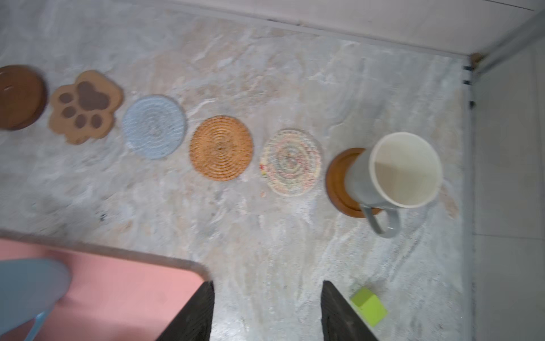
Quick one: lateral offset from the jaws to the green cube? (Unit: centimeters) Right: 15 cm.
Quick one: lateral offset from the jaws to the cup at <404, 173>? (Unit: centimeters) Right: 18 cm.
How much reach is still needed along the approach axis to get level with the cup at <404, 173>? (Unit: centimeters) 17 cm.
